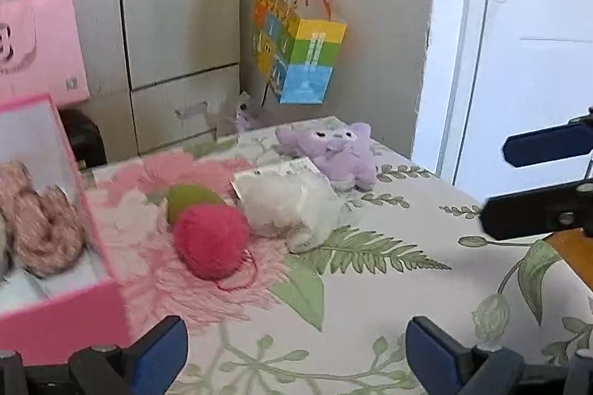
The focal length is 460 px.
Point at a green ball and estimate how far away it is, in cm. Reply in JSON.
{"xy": [181, 196], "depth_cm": 36.7}
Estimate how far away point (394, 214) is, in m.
0.422
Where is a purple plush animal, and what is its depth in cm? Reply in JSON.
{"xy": [339, 151], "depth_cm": 45.4}
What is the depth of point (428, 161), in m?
0.910
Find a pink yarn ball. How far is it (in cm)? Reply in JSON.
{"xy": [209, 232], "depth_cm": 33.2}
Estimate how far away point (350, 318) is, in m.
0.315
